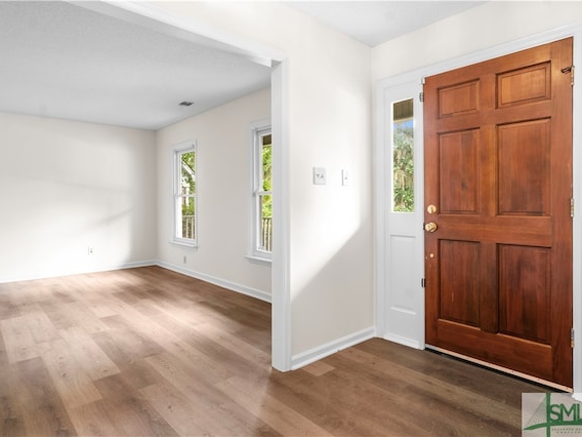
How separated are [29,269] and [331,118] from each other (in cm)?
556

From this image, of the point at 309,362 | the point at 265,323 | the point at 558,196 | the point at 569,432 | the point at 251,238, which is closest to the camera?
the point at 569,432

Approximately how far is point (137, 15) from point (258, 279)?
3274 millimetres

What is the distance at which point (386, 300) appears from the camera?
3.11m

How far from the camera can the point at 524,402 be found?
6.72ft

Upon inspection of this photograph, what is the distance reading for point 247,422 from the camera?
1922mm

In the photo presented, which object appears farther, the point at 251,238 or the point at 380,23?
the point at 251,238

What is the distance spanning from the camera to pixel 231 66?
3.68m

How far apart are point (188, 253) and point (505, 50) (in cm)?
514

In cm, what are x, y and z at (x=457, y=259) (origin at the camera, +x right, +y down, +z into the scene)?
(124, 30, 265)

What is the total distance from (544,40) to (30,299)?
5783mm

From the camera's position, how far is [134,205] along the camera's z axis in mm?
6847

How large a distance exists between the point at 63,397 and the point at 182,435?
0.93 m

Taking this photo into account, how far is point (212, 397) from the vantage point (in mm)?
2185

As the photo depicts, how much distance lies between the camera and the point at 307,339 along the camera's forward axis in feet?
8.73

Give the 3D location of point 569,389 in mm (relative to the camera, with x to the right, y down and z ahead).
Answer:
(1679, 1029, 2139)

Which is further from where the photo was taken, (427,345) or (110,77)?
(110,77)

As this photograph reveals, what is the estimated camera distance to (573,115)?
2097mm

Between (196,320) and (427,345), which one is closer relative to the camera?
(427,345)

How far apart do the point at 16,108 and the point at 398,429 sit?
632 centimetres

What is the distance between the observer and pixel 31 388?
7.66 ft

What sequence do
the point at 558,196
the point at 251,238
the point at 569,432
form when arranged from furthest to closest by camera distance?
the point at 251,238 > the point at 558,196 > the point at 569,432

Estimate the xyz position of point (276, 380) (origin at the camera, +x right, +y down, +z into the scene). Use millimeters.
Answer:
(-97, 1067, 2390)
